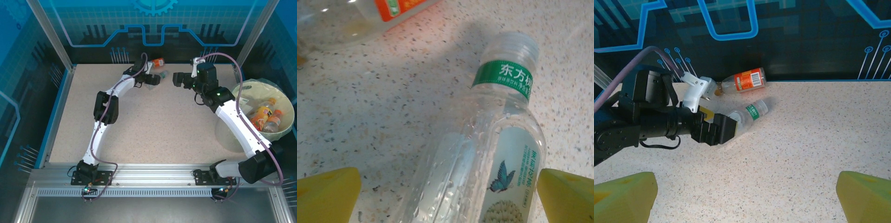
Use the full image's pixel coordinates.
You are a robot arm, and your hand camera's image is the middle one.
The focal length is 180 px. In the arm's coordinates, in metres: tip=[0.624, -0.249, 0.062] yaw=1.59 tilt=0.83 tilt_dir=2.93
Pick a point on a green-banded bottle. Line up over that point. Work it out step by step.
Green-banded bottle: at (492, 153)
Where the gripper would land: (448, 177)
Error right in the image ≈ 0.018 m
Error up in the image ≈ 0.012 m
Image right, in the arm's axes = (cos(yaw), sin(yaw)) = (cos(1.59), sin(1.59)) = (-0.019, 1.000)
Image up, in the arm's axes = (-sin(yaw), cos(yaw)) = (-1.000, -0.019)
Move = error right * image right + error up * image up = 0.018 * (-0.019, 1.000) + 0.012 * (-1.000, -0.019) = (-0.012, 0.018) m
New position = tip + move = (0.624, -0.249) + (-0.012, 0.018) = (0.612, -0.231) m
Length of the move = sqrt((-0.012)^2 + 0.018^2) = 0.022 m
Lined up before the move (within 0.02 m)? 0.022 >= 0.02, so no
